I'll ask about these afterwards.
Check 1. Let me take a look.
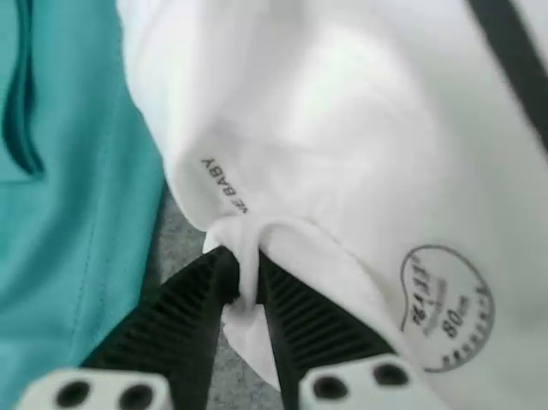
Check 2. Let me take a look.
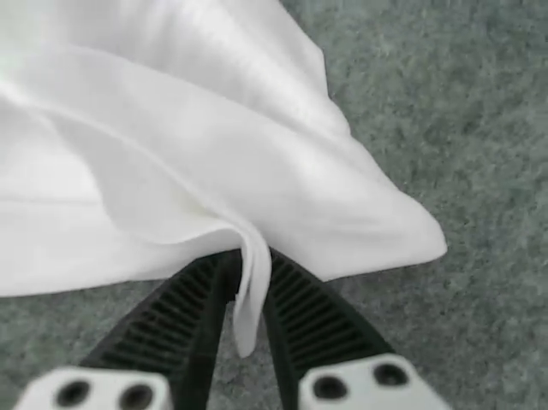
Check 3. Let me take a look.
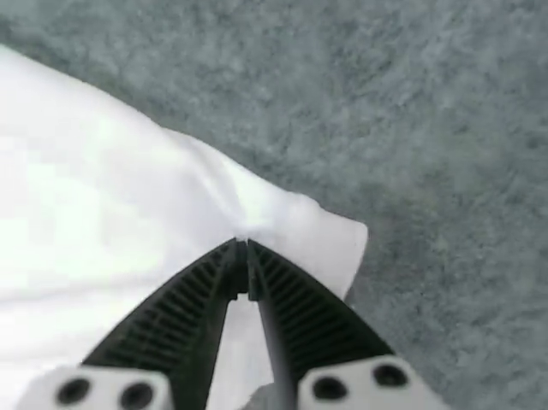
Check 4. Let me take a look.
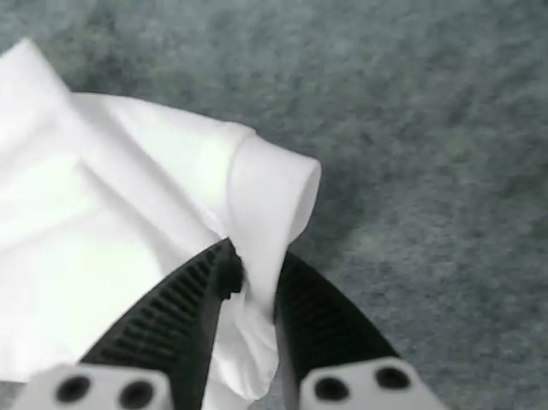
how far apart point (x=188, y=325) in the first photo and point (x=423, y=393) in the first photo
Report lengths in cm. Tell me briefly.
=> ~5.2 cm
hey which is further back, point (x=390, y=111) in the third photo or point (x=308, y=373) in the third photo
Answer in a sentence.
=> Point (x=390, y=111) in the third photo is further.
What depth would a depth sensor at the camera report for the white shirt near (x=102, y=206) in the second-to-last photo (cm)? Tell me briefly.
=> 11.6 cm or so.
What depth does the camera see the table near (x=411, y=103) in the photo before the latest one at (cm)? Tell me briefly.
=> 10.8 cm from the camera.
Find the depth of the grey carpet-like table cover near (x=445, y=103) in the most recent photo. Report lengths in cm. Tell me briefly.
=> 11.0 cm from the camera.
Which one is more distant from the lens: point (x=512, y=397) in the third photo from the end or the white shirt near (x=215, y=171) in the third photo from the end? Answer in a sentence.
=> Point (x=512, y=397) in the third photo from the end is the more distant one.
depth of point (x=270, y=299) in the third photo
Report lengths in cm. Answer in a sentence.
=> The depth is 10.2 cm.
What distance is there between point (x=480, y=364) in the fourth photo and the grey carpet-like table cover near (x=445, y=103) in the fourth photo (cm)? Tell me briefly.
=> About 11.1 cm apart.
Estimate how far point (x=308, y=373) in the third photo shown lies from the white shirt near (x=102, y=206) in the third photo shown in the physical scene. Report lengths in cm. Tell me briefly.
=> roughly 7.6 cm
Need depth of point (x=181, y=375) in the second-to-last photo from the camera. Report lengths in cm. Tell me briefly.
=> 7.9 cm.
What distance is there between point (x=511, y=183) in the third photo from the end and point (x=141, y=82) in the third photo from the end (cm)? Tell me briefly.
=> Somewhere around 12.6 cm.
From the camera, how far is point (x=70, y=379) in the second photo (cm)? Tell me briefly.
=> Depth: 7.3 cm.
